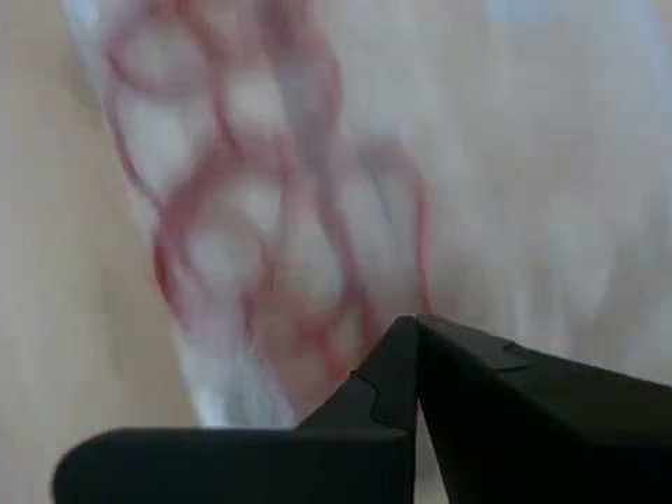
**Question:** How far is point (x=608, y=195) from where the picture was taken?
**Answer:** It's about 12.7 centimetres away.

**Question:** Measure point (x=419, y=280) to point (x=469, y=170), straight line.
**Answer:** Roughly 3.6 centimetres.

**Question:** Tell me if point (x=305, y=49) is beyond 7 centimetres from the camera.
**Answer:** Yes

